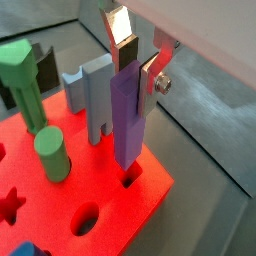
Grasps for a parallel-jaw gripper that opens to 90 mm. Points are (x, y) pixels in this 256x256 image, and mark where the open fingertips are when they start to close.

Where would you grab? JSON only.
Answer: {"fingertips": [[33, 171], [74, 147]]}

